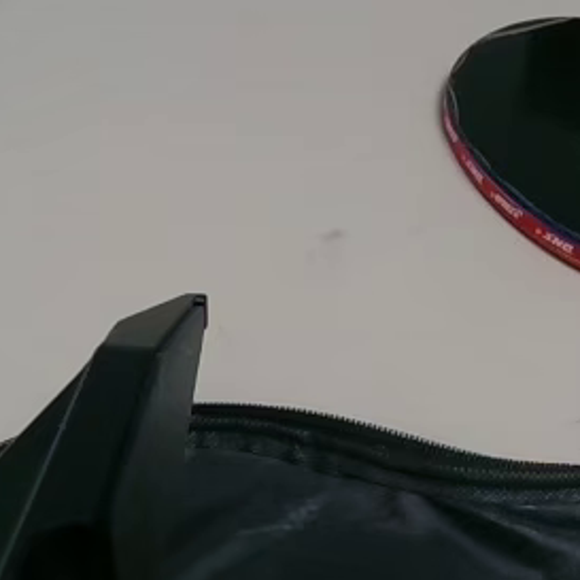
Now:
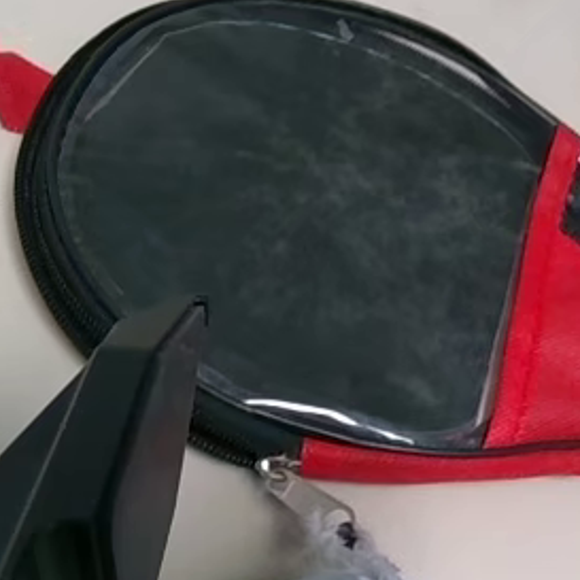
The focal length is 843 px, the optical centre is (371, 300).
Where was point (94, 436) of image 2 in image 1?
on the gripper
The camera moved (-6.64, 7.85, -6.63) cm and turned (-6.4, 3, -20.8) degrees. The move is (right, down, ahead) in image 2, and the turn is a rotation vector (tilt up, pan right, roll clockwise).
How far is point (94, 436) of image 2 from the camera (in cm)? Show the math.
In image 1: it moves with the camera, so can't triangulate
Depth ≈ 8.7 cm
